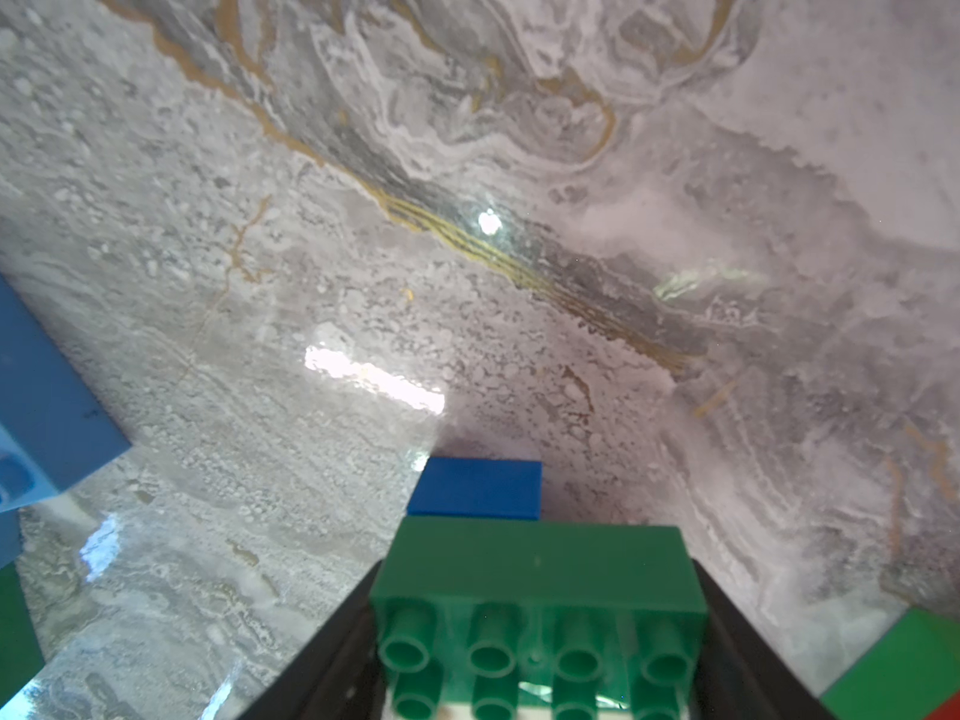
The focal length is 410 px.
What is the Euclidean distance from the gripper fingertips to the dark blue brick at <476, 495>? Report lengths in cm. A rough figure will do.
2

